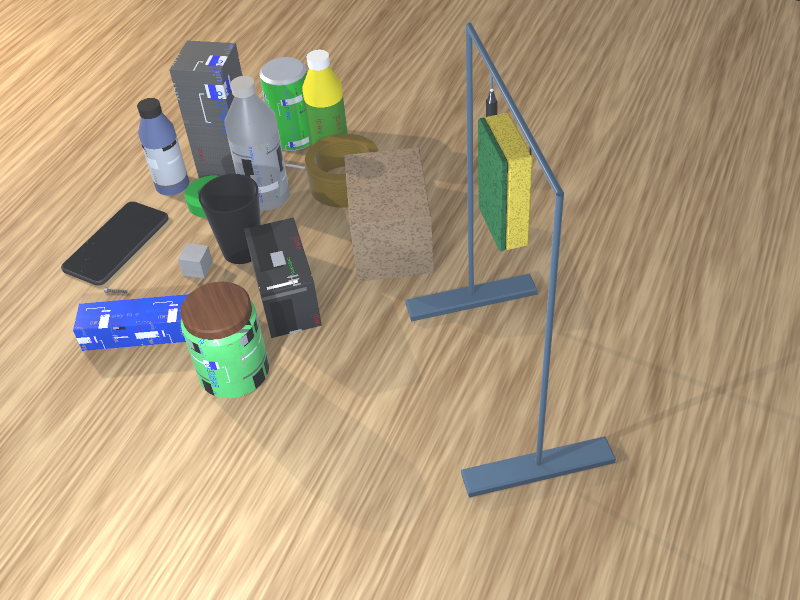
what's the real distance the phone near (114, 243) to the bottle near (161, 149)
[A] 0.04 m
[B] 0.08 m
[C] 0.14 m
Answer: [C] 0.14 m
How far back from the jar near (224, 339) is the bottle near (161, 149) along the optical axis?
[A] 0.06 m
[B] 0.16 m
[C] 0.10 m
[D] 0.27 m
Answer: [D] 0.27 m
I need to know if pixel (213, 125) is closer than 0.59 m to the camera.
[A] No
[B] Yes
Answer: [A] No
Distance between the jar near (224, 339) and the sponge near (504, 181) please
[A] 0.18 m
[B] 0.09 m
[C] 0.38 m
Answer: [C] 0.38 m
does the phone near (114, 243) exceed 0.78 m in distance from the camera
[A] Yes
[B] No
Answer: [A] Yes
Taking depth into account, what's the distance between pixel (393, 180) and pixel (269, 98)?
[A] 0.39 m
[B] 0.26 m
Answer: [B] 0.26 m
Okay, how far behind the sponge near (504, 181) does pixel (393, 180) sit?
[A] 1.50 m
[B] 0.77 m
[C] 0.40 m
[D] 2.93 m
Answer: [C] 0.40 m
